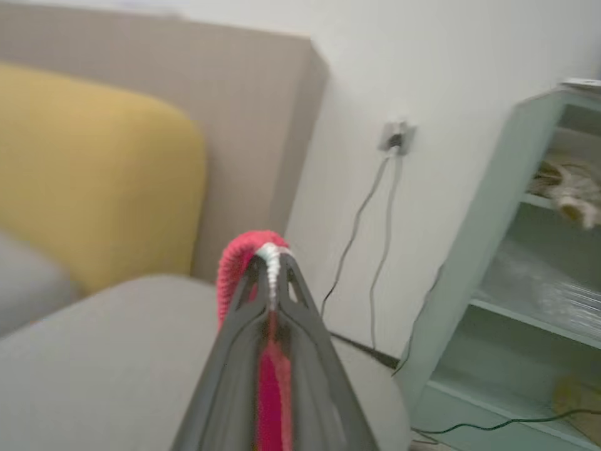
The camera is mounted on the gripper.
Operator: Is the surface at (355, 326) more in the foreground than the surface at (94, 137)?
Robot: no
Operator: Between the surface at (97, 253) and the surface at (344, 309), what's the distance, in inches? No need to be exact.
Robot: 31
Operator: How far does the surface at (344, 309) lie from the point of view of this shot, in inches? No need to be exact.
Robot: 42
